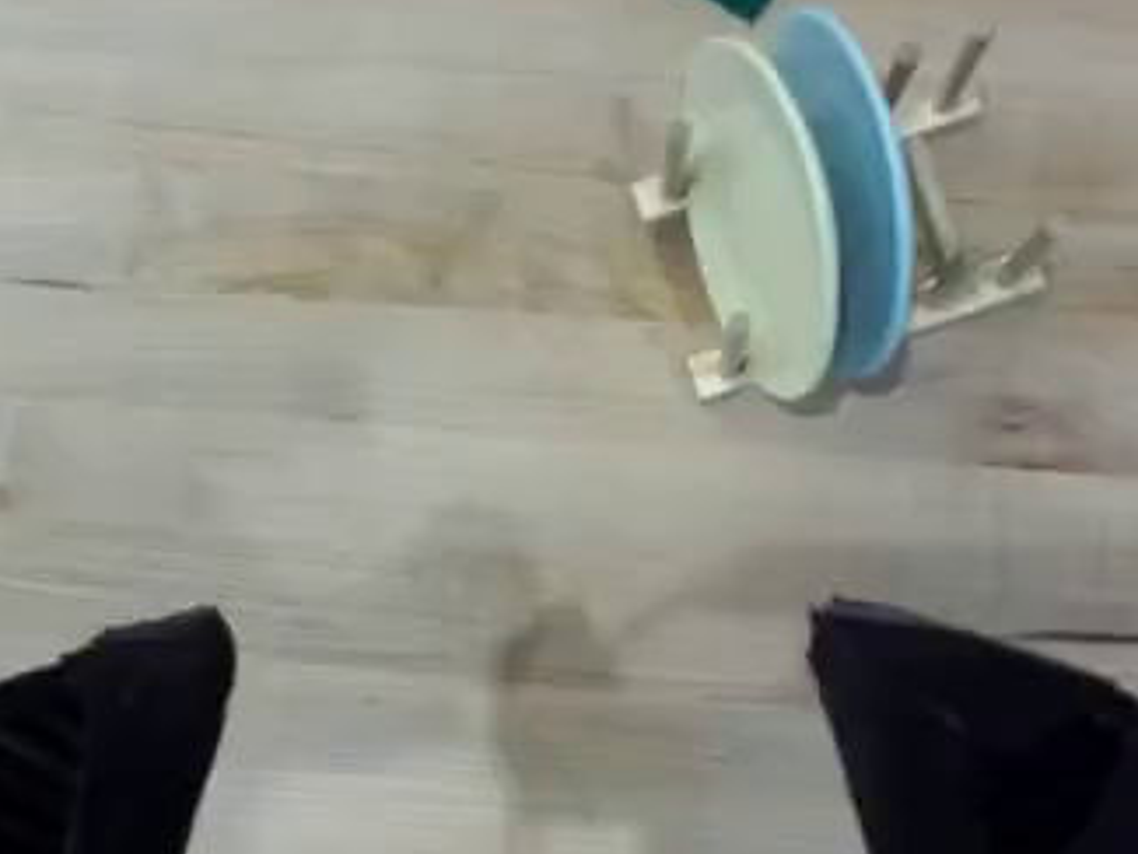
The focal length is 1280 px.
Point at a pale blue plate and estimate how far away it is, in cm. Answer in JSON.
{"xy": [821, 57], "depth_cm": 37.3}
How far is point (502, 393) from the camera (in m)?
0.476
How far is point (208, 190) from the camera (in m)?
0.491
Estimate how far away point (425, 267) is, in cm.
48.2
